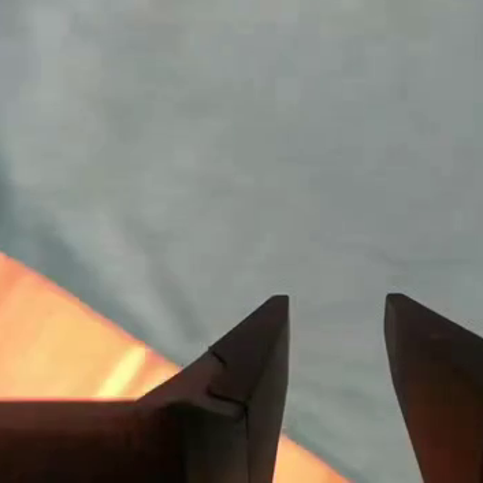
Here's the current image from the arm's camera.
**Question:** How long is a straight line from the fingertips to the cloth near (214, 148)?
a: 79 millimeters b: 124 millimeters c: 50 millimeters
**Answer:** a

